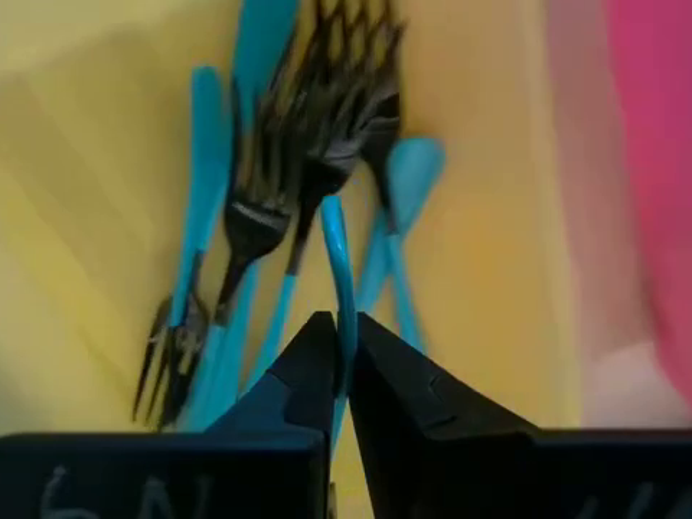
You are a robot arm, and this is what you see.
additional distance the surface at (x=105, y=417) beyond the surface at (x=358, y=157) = 1.3 in
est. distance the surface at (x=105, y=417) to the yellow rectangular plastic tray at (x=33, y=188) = 4.2 in
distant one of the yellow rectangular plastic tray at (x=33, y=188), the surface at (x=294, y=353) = the yellow rectangular plastic tray at (x=33, y=188)
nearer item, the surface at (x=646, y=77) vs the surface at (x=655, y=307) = the surface at (x=646, y=77)
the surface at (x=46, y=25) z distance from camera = 5.6 in
